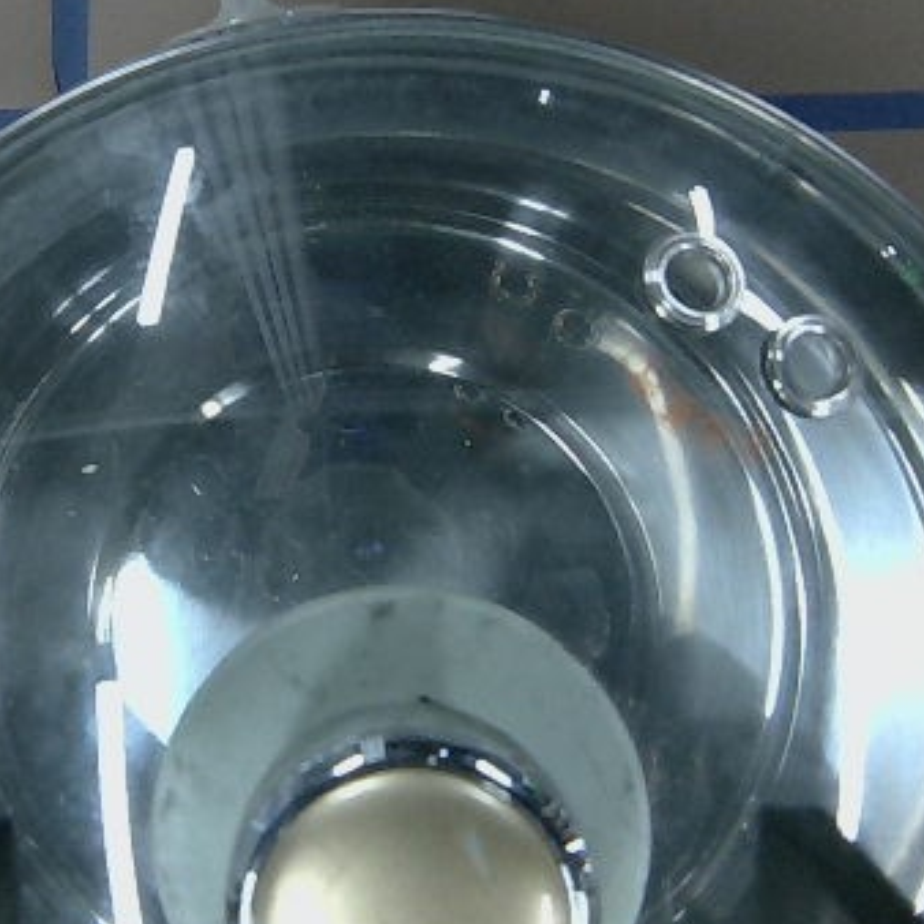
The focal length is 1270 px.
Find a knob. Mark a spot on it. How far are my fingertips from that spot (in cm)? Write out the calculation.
Where the fingertips would meet: at (377, 843), depth ≈ 16.0 cm
Knob: at (411, 892), depth ≈ 14.9 cm
Ahead = object depth - fingertip depth = 14.9 - 16.0 = -1.1 cm
Right of the fingertips ≈ 0.3 cm
Down from the fingertips ≈ 0.2 cm
Total distance = √(ahead² + right² + down²) = √((-1.1)² + 0.3² + 0.2²) = 1.2 cm
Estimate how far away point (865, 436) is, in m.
0.218
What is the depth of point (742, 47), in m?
0.336
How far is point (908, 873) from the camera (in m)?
0.225
